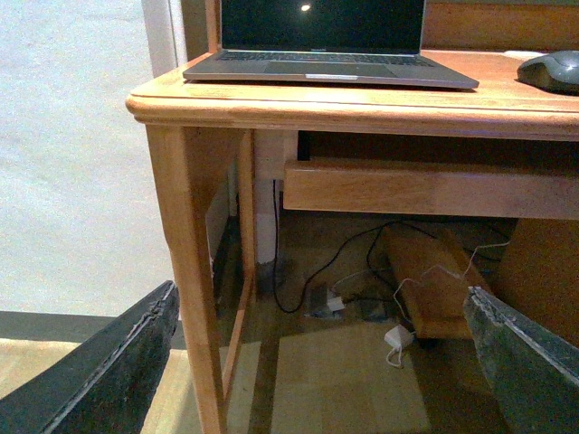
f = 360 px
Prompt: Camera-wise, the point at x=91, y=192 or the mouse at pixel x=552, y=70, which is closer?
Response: The mouse at pixel x=552, y=70

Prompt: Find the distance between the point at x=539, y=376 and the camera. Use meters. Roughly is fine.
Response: Approximately 0.08 m

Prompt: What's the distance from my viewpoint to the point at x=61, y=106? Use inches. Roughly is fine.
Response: Approximately 24 in

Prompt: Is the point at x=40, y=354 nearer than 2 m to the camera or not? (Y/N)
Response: Y

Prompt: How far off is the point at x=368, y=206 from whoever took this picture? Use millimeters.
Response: Approximately 365 mm

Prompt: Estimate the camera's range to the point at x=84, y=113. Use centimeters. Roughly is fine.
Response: Approximately 62 cm

